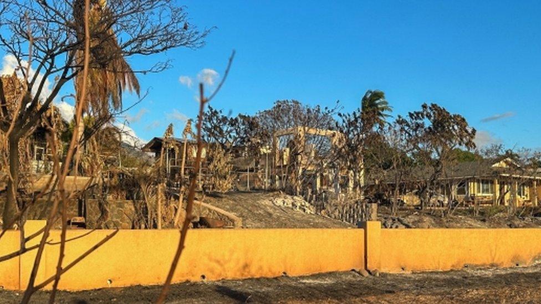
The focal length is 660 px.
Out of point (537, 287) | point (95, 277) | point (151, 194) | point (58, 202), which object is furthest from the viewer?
point (151, 194)

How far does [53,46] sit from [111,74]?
14684 mm

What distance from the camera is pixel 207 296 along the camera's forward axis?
1133 centimetres

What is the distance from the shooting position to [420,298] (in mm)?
11883

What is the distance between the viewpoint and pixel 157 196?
17.5 meters

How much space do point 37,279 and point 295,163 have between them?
16.7 metres

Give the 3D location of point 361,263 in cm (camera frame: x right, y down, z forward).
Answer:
(208, 254, 1505)

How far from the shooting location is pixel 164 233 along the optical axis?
12.4m

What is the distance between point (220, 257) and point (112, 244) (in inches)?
88.2

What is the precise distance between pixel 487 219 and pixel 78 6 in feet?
71.3

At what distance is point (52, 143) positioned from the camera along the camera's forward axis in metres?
2.13

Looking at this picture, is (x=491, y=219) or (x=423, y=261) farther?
(x=491, y=219)

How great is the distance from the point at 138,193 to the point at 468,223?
1509 cm

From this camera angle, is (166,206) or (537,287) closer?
(537,287)

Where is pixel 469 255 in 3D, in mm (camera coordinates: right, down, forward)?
(5109, 2657, 16938)

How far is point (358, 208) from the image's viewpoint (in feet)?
77.4

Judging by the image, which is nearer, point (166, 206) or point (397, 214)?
point (166, 206)

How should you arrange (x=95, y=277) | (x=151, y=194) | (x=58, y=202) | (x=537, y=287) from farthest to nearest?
1. (x=151, y=194)
2. (x=537, y=287)
3. (x=95, y=277)
4. (x=58, y=202)

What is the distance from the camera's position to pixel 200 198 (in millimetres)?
20547

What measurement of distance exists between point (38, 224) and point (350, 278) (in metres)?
6.69

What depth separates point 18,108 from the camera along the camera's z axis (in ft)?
9.00

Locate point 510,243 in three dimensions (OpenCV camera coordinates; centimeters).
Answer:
(649, 247, 1784)

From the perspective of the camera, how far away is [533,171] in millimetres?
37219
